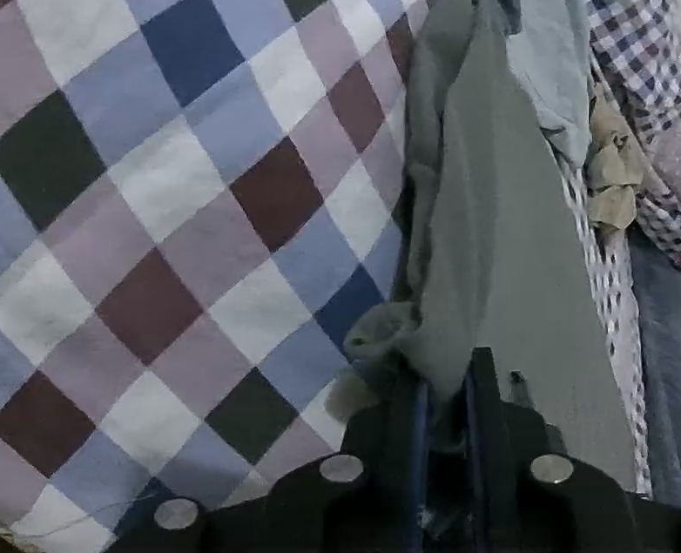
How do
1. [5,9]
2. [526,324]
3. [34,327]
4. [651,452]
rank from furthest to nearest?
[651,452]
[526,324]
[34,327]
[5,9]

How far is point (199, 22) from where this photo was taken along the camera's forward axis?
0.418ft

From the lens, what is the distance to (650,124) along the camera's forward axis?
90.7 centimetres

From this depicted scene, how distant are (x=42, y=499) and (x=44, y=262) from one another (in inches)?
2.61

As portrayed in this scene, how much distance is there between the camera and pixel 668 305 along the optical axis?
1132 mm

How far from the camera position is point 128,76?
119 mm

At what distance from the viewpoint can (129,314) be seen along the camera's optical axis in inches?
5.40

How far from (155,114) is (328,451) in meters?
0.123

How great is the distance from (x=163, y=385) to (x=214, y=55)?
92 mm

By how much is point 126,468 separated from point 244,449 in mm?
40

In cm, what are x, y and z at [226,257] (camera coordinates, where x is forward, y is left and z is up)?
(14.9, 3.2, 0.5)

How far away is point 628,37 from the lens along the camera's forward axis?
811 mm

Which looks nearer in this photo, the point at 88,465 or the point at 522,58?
the point at 88,465

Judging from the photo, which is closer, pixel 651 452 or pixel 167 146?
pixel 167 146

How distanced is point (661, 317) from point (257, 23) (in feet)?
4.113

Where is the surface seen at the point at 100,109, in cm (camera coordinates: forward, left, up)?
(11.8, 6.0, 3.9)

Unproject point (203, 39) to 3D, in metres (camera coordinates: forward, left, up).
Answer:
(0.129, 0.038, 0.061)

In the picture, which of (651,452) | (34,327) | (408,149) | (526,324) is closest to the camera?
(34,327)

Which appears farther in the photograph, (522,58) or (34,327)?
(522,58)

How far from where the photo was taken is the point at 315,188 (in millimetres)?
161

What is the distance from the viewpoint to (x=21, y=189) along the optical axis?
4.38 inches

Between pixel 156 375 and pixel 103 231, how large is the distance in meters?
0.043

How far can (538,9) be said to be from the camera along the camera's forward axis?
1.700 ft
